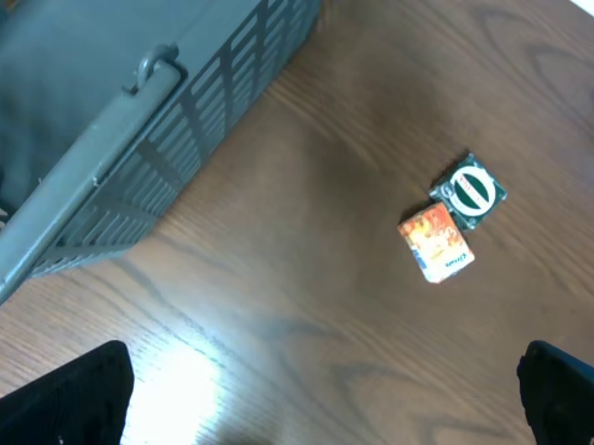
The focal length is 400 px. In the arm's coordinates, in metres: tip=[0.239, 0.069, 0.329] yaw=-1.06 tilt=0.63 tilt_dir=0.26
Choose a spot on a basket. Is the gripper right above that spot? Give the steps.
Basket: pixel (42, 195)
Where the gripper would land: (264, 301)
Error right in the picture ≈ -0.100 m
Error up in the picture ≈ 0.053 m
Picture right, in the arm's axes = (cos(yaw), sin(yaw)) = (cos(-1.06), sin(-1.06)) = (0.489, -0.872)
Picture up, in the arm's axes = (-sin(yaw), cos(yaw)) = (0.872, 0.489)
Move = error right × picture right + error up × picture up = -0.100 × (0.489, -0.872) + 0.053 × (0.872, 0.489) = (-0.003, 0.113) m
New position = tip + move = (0.239, 0.069) + (-0.003, 0.113) = (0.236, 0.182) m
Length of the move = √((-0.003)² + 0.113²) = 0.113 m
Lined up (within 0.02 m)? 0.113 ≥ 0.02, so no
